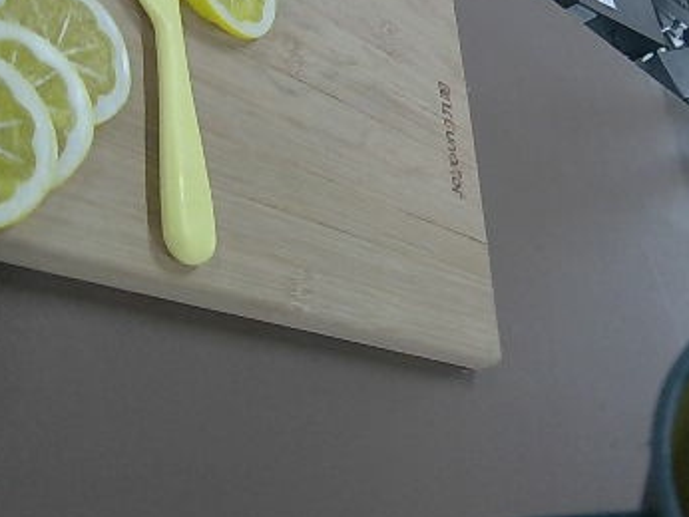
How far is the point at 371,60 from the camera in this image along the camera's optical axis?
45.6 cm

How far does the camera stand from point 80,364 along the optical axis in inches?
11.98

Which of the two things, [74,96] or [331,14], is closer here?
[74,96]

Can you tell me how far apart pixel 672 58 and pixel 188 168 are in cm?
90.1

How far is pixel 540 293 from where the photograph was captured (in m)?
0.552

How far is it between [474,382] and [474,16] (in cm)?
25.6

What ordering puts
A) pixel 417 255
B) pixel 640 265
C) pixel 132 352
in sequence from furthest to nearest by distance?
pixel 640 265, pixel 417 255, pixel 132 352

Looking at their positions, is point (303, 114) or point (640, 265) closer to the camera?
point (303, 114)

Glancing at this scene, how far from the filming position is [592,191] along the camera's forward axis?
65.4 centimetres

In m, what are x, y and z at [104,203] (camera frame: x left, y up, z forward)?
(0.078, 0.018, 0.307)

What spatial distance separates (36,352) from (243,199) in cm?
9.9

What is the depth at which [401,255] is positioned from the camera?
426mm

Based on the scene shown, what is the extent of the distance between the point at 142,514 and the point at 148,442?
0.074 ft

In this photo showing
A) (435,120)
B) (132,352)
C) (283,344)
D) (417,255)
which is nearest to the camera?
(132,352)

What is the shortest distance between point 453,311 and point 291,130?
0.121m

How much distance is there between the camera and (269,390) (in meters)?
0.362

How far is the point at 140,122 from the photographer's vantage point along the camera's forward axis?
0.328 meters

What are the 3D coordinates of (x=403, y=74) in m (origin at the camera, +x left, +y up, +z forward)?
(-0.030, 0.096, 0.475)

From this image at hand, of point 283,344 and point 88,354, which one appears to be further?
point 283,344

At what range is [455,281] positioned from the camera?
1.489 ft

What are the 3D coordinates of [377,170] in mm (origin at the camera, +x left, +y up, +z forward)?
(-15, 41, 432)

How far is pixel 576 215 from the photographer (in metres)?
0.622

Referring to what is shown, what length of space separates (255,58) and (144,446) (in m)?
0.166
